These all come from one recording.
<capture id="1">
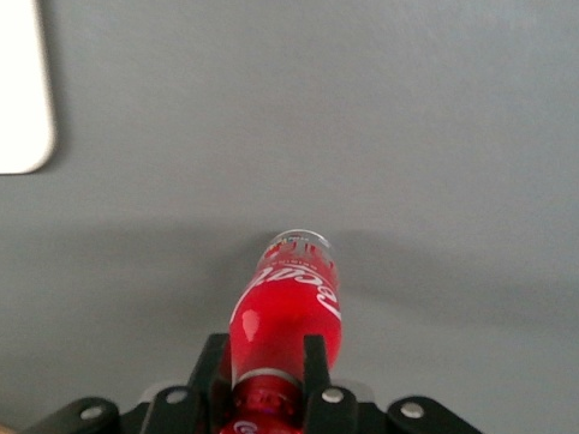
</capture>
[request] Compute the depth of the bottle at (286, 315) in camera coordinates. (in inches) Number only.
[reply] 7.3
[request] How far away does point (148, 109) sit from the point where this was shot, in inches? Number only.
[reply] 14.1
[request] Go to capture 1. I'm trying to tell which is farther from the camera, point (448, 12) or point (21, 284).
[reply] point (21, 284)
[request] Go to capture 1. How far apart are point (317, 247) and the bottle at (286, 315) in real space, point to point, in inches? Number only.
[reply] 4.8
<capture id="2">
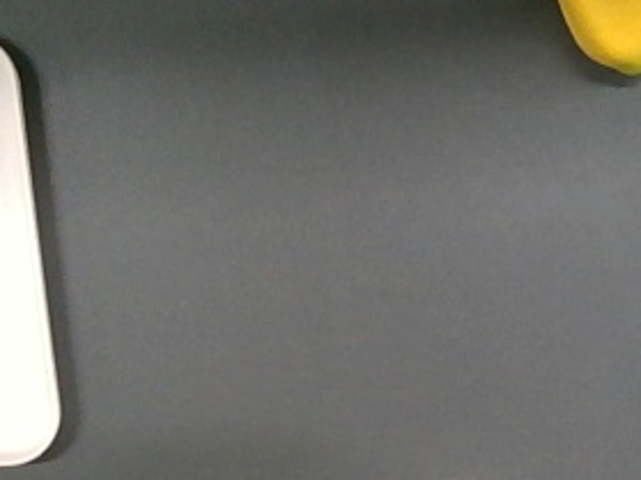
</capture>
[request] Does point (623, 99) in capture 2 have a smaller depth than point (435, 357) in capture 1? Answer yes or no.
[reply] No
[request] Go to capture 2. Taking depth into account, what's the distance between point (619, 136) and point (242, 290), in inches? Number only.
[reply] 9.7
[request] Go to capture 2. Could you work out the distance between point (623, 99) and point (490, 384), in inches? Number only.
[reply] 7.5
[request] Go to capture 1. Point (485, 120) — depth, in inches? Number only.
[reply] 13.3
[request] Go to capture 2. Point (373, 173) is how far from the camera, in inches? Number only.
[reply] 21.4
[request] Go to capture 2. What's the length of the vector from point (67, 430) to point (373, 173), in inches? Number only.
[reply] 9.9
